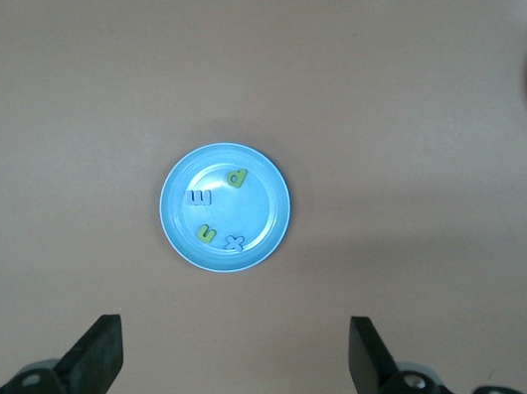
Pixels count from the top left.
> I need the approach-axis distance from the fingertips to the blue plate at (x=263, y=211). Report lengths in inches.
It's 17.7 in.
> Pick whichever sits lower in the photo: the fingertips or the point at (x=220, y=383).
The point at (x=220, y=383) is lower in the photo.
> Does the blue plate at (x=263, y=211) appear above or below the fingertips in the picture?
In the picture, the blue plate at (x=263, y=211) is above the fingertips.
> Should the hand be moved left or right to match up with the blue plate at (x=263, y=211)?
I'd say right.
